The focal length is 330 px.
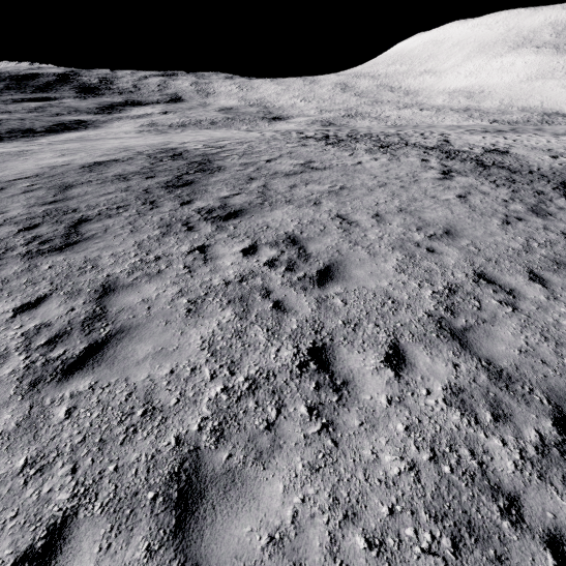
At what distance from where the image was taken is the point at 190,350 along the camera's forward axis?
4569 millimetres

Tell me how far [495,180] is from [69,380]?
52.0 ft

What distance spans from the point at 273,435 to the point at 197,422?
2.77 feet

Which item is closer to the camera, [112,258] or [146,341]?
[146,341]

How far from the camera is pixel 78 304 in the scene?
548 cm

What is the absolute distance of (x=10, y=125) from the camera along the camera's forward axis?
75.5 metres

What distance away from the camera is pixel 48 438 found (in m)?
3.40

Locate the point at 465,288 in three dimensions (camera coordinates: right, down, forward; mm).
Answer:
(3351, 91, 6137)

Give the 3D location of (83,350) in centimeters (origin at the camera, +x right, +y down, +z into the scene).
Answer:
(-276, 92, 454)

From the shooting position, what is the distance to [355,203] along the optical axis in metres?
10.6

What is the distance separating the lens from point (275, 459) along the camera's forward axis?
10.7 feet

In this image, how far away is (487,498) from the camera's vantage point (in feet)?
9.82

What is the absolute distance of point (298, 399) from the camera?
388 cm

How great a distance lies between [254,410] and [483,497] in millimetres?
2305

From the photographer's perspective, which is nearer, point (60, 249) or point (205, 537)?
point (205, 537)

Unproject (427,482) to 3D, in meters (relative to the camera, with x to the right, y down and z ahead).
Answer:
(1.34, 1.85, 3.10)

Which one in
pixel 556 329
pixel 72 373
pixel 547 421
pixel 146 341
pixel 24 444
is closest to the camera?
pixel 24 444

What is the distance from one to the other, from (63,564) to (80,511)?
368mm

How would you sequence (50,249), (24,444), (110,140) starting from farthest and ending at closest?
(110,140) → (50,249) → (24,444)

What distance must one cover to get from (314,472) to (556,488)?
222 centimetres

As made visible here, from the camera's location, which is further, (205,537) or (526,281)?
(526,281)

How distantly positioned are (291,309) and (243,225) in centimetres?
405

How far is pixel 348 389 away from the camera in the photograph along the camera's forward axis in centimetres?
403
